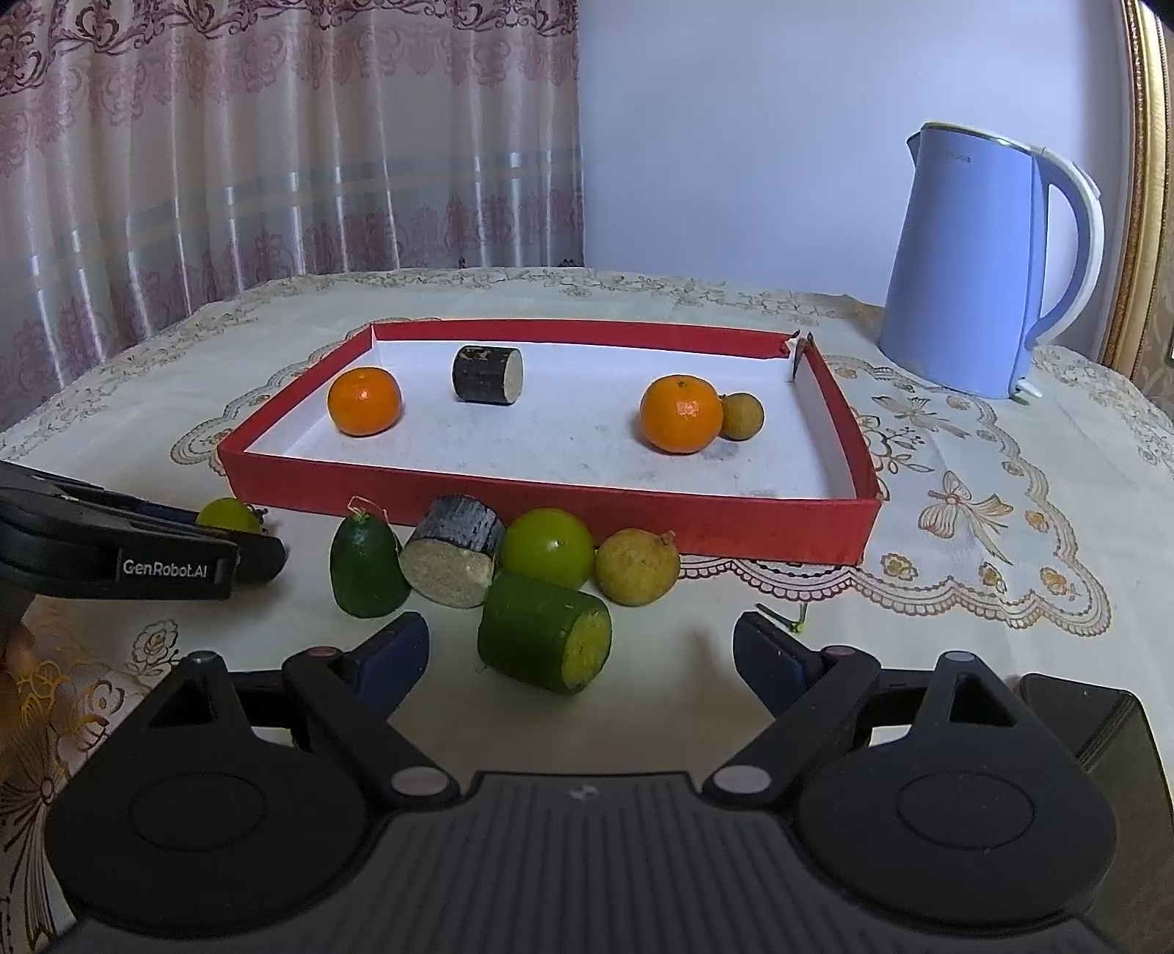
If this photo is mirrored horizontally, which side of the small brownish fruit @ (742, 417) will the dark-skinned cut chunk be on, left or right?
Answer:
Right.
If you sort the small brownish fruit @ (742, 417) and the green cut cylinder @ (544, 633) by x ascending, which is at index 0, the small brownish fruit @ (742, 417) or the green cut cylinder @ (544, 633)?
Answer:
The green cut cylinder.
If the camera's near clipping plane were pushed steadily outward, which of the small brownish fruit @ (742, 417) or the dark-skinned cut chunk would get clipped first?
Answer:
The dark-skinned cut chunk.
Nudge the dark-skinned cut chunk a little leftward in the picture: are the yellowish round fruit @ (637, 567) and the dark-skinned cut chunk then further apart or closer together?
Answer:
Further apart.
